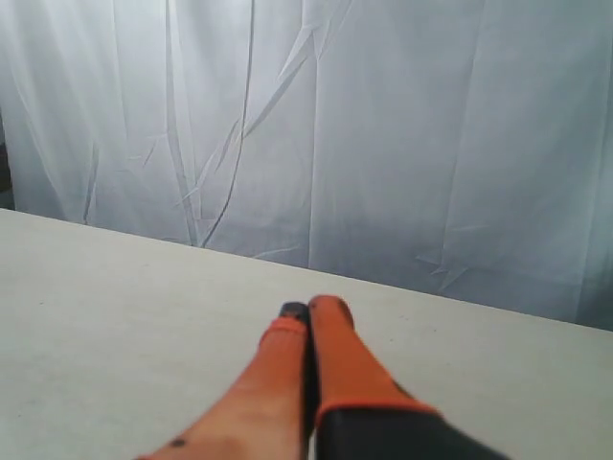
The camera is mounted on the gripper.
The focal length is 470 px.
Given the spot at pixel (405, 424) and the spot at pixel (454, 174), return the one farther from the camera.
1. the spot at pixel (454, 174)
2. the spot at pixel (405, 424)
1. the spot at pixel (454, 174)

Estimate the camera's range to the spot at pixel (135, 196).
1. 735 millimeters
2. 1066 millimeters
2. 1066 millimeters

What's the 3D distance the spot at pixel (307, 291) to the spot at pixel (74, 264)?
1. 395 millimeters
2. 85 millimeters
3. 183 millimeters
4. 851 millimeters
1. 395 millimeters

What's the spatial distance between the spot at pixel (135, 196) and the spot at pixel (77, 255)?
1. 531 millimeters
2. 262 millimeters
2. 262 millimeters

